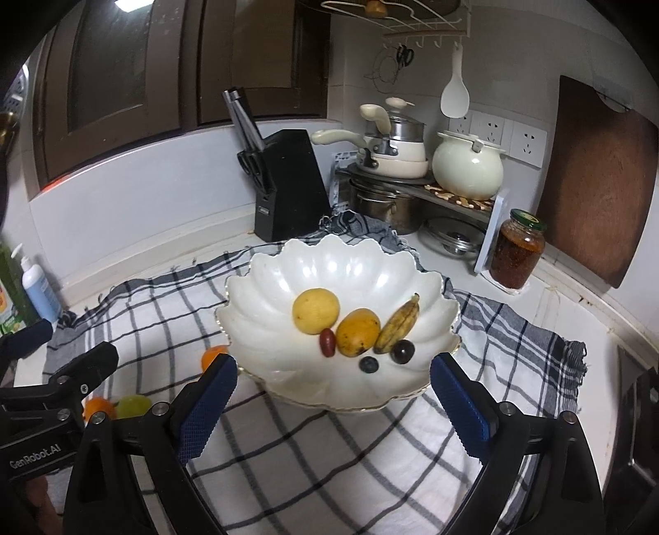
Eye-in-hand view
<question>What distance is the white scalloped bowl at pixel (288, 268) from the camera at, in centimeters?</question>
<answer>37.9 centimetres</answer>
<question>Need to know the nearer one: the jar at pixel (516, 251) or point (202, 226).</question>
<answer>the jar at pixel (516, 251)</answer>
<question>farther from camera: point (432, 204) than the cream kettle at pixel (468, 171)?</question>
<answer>yes</answer>
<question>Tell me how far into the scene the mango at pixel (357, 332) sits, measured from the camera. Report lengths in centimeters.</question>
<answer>27.8 centimetres</answer>
